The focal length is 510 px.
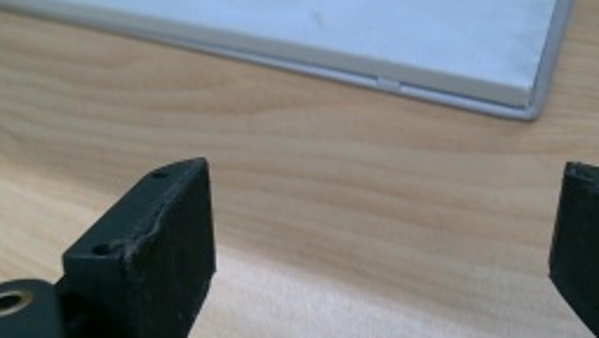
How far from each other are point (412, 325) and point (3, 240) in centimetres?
14.0

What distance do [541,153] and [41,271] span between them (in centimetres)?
17.5

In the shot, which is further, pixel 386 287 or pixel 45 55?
pixel 45 55

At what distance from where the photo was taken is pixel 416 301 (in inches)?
5.73

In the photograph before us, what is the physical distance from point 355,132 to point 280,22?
0.066 meters

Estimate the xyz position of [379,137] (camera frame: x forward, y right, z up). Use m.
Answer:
(0.194, 0.031, 0.012)

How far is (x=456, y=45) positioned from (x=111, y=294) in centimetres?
17.2

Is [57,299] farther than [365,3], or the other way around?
[365,3]

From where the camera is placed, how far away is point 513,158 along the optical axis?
0.178 metres

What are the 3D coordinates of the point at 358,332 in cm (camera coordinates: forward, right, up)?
(14.2, 1.7, -4.6)

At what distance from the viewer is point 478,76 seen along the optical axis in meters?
0.186

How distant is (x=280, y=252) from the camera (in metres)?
0.164

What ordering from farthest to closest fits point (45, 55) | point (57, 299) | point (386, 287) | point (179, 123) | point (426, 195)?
point (45, 55), point (179, 123), point (426, 195), point (386, 287), point (57, 299)

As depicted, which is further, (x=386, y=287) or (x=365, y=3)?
(x=365, y=3)

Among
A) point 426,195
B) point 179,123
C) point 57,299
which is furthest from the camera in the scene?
point 179,123

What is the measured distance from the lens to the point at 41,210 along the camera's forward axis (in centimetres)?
19.0

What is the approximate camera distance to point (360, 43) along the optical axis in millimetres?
209

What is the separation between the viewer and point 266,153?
19.5 centimetres

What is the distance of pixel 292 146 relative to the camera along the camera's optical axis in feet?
0.644

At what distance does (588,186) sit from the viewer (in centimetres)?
8.3

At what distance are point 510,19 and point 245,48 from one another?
0.377ft

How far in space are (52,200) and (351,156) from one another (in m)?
0.110

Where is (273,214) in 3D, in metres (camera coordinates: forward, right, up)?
(0.175, -0.008, -0.016)
